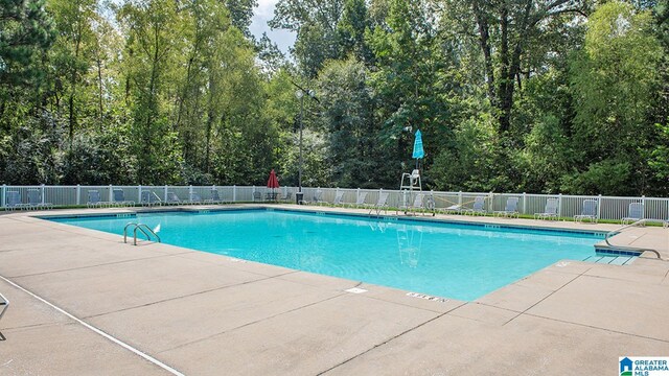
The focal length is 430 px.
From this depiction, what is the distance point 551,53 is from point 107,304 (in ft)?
73.0

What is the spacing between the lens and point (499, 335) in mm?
3619

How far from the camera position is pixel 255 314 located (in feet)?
13.6

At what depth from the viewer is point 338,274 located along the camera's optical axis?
7828mm

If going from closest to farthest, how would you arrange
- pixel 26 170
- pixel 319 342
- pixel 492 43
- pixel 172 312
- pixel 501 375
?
pixel 501 375
pixel 319 342
pixel 172 312
pixel 26 170
pixel 492 43

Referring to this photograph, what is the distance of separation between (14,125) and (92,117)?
347 centimetres

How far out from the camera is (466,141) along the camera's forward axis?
817 inches

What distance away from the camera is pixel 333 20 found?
35.6 meters

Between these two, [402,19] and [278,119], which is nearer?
[402,19]

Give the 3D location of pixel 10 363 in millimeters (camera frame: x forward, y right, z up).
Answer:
(2957, -2220, -1208)

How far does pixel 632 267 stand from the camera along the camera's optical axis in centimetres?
664

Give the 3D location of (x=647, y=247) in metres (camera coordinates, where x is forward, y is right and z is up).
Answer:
(8.61, 6.25, -1.18)

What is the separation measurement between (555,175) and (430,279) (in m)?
13.2

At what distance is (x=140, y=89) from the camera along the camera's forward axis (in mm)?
20922

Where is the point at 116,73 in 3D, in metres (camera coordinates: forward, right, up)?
(22.73, -11.50, 6.04)

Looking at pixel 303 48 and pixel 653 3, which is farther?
pixel 303 48

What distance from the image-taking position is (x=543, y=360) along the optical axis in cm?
311

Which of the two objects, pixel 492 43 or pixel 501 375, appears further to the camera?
pixel 492 43

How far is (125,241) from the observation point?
8.54 meters

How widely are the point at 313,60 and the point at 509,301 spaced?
30.7 m

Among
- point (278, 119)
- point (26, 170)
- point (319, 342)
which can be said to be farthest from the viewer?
point (278, 119)

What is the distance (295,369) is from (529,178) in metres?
18.1

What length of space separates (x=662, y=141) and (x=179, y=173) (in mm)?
21027
